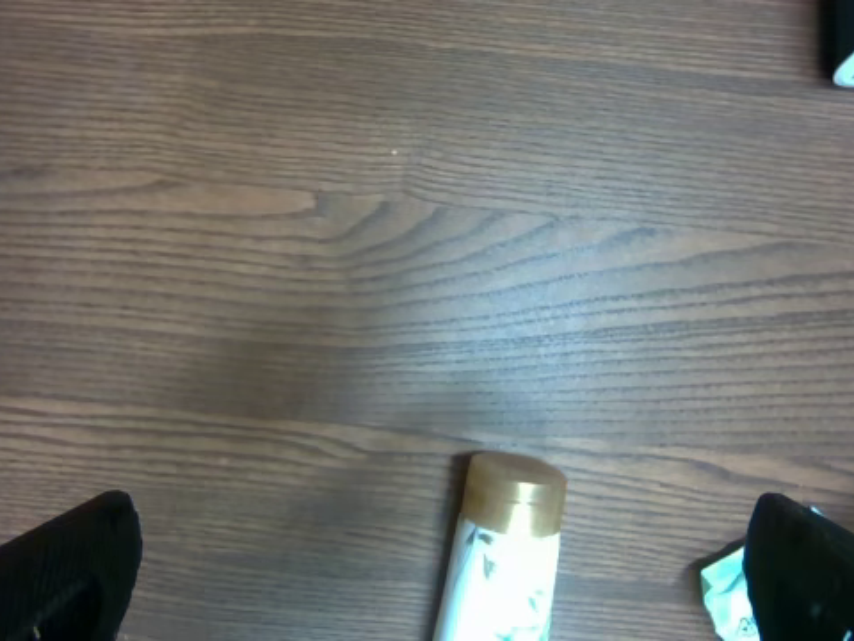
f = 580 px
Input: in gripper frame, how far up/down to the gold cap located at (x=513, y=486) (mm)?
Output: 109 millimetres down
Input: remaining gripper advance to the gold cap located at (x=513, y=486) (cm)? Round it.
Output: 13 centimetres
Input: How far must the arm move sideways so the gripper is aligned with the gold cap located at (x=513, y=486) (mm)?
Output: 36 millimetres right
